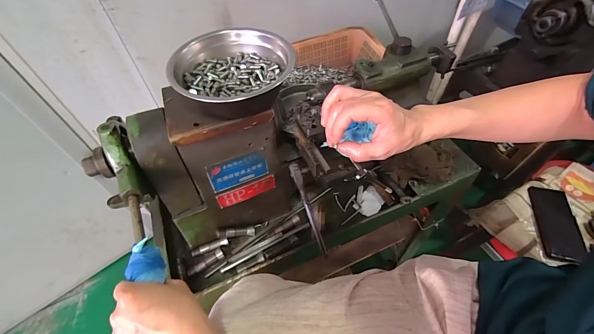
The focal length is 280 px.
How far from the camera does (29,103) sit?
2.289ft

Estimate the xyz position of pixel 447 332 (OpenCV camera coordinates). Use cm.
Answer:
(15.8, 17.4, 29.7)

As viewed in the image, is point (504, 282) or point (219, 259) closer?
point (504, 282)

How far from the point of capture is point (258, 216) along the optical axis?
598 mm

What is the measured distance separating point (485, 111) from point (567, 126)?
99mm

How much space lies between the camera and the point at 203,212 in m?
0.516

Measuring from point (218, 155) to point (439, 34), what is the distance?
3.763 ft

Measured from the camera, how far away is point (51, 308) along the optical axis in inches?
45.39

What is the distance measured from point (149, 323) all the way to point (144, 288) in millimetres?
36

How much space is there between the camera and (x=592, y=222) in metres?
0.578

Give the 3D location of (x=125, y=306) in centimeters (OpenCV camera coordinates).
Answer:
(-16.1, 13.1, 26.6)

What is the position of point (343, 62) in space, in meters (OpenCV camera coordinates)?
(0.143, -0.324, 0.878)

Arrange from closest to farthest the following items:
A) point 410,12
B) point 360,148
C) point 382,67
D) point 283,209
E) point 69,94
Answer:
point 360,148, point 382,67, point 283,209, point 69,94, point 410,12

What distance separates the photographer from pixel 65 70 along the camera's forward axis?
686mm

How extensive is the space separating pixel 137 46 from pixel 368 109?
693mm

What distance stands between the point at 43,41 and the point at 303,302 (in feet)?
2.551

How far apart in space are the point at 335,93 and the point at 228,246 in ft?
1.348

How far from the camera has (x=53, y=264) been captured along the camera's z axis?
1.040 m

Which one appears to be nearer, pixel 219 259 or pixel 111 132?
pixel 111 132

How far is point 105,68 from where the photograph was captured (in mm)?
720

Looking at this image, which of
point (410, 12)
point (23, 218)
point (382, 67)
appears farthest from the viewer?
point (410, 12)

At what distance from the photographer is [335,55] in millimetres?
855

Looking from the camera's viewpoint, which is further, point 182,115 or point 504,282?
point 182,115
